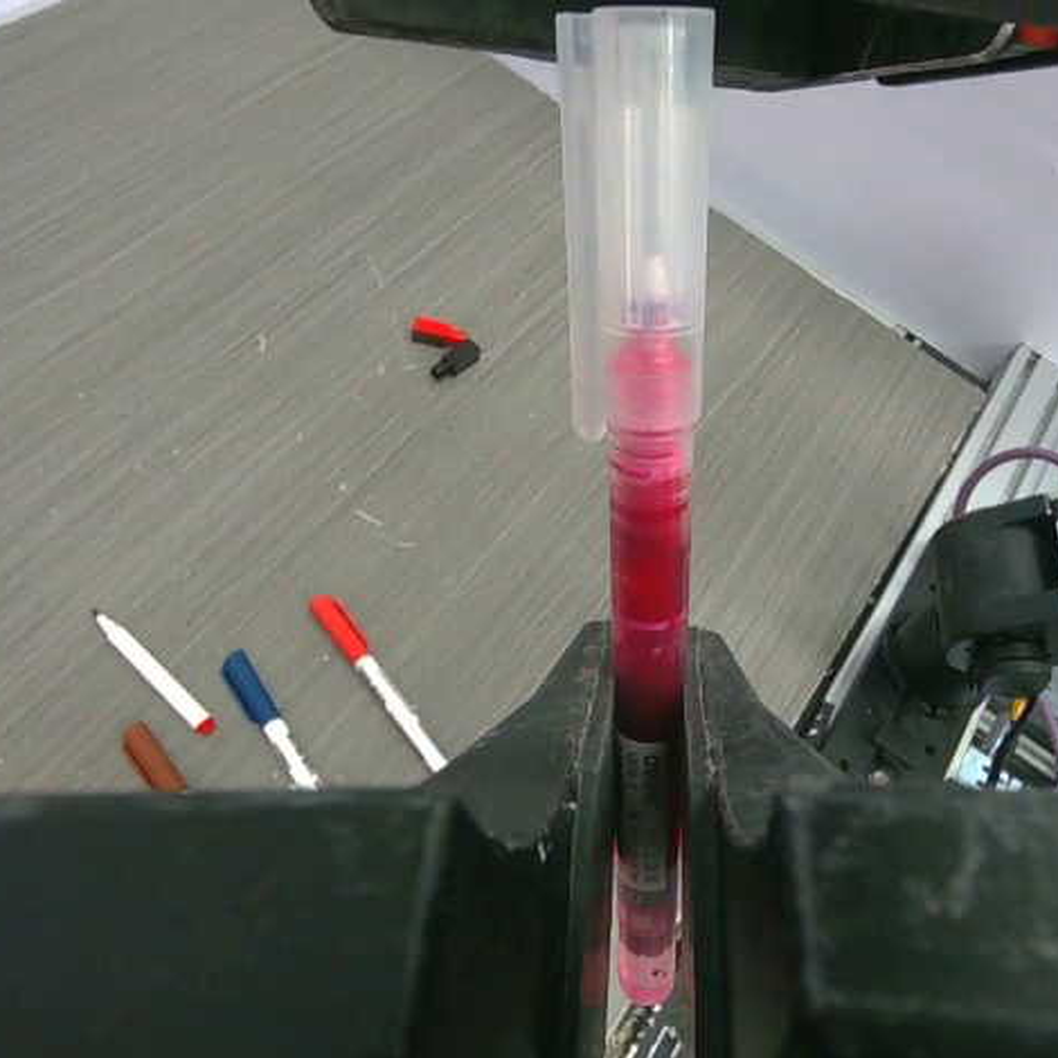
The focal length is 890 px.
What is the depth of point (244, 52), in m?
0.646
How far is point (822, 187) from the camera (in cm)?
69.9
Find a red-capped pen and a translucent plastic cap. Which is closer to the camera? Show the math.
Red-capped pen: pixel (336, 620), depth ≈ 46.1 cm
Translucent plastic cap: pixel (638, 66), depth ≈ 8.0 cm
Comparison: 8.0 < 46.1
Answer: translucent plastic cap
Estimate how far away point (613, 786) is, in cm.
11.6
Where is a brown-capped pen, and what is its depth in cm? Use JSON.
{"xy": [142, 743], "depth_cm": 41.2}
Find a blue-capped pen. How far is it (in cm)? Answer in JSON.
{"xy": [237, 669], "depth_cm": 43.7}
